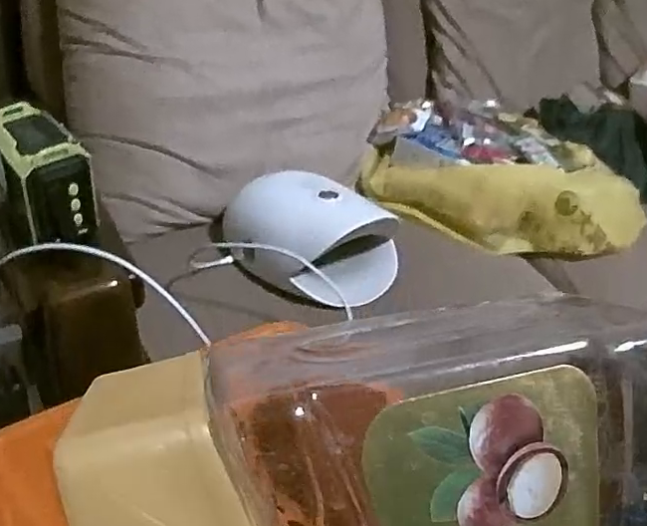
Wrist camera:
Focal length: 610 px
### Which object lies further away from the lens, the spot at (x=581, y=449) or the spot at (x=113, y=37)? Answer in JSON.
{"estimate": "spot at (x=113, y=37)"}

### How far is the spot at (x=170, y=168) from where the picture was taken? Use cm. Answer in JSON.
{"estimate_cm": 80}

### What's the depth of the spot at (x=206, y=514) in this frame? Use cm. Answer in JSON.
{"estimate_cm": 9}

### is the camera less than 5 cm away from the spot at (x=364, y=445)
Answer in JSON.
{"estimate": false}

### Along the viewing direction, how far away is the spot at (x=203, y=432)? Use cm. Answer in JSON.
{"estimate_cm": 9}

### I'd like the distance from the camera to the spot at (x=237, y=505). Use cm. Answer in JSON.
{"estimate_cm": 9}

